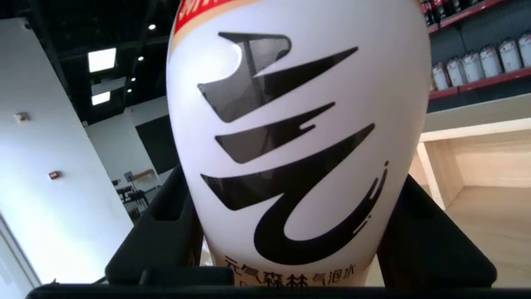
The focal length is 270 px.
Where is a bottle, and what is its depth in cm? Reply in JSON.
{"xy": [299, 141], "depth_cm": 5.8}
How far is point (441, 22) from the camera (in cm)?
172.9
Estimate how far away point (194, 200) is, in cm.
7.8
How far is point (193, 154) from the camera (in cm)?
6.7
